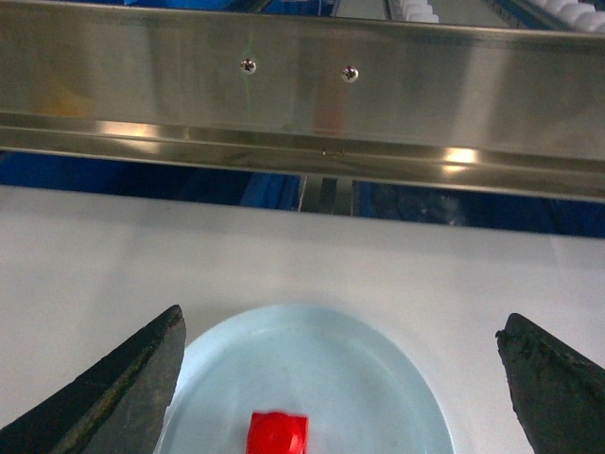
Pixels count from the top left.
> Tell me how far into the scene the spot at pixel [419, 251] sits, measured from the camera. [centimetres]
About 31 cm from the camera.
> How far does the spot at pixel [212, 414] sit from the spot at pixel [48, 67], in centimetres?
Looks like 22 cm.
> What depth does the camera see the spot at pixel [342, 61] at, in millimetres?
The spot at pixel [342, 61] sits about 199 mm away.
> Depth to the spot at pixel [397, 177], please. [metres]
Depth: 0.24 m.
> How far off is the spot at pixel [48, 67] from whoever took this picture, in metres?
0.22 m.
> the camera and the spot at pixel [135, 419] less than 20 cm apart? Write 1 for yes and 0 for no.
1
